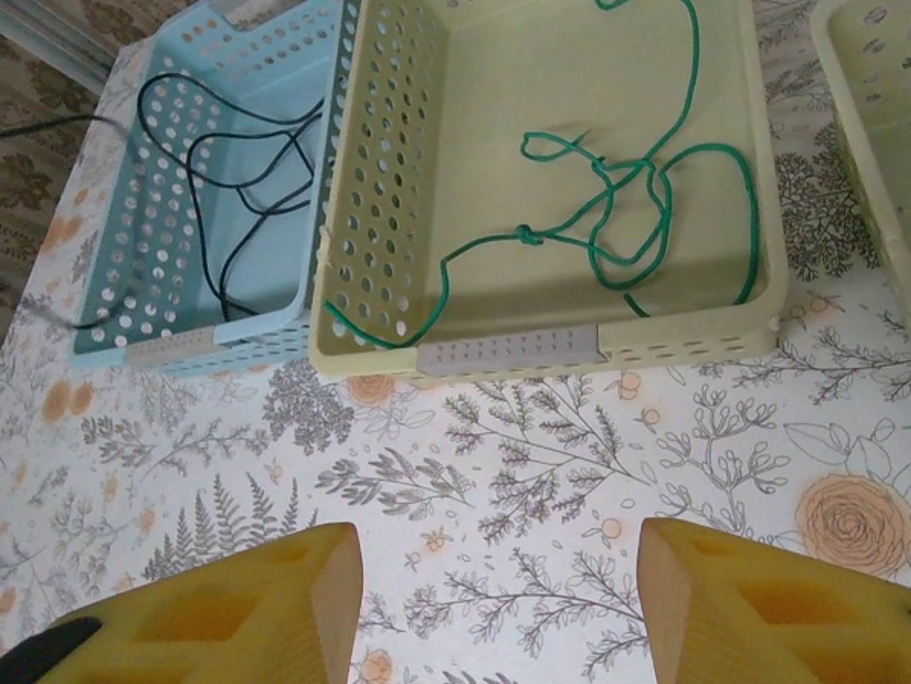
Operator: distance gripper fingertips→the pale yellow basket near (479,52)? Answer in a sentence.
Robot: That's about 15.2 in.
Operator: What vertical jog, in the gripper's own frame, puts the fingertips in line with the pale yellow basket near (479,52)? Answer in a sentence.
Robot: Move 2.7 in up.
